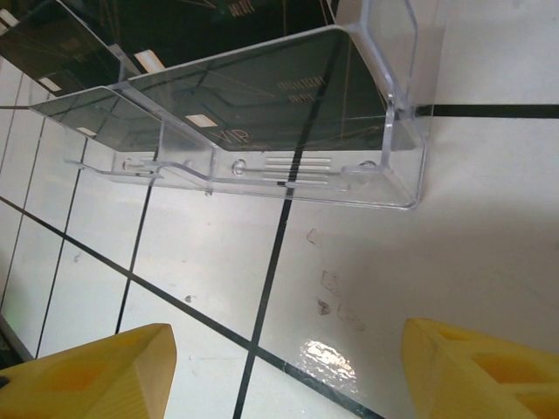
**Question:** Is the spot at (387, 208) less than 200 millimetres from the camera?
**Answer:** Yes.

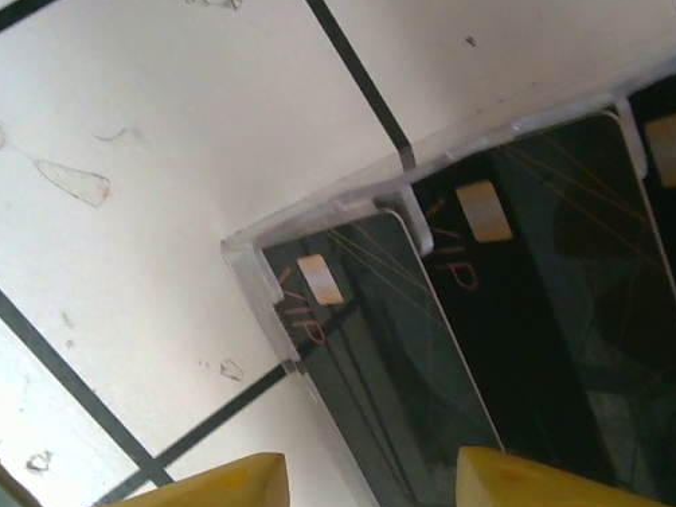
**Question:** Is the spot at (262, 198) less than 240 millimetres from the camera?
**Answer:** Yes.

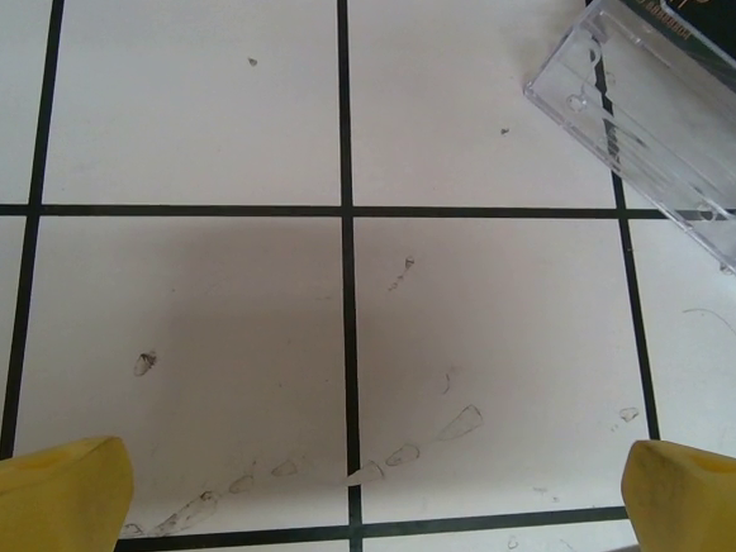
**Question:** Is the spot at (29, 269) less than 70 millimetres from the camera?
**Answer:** No.

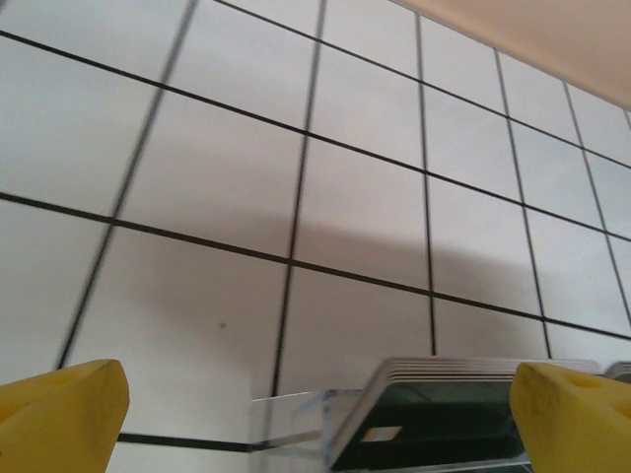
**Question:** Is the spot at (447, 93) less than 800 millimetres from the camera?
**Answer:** Yes.

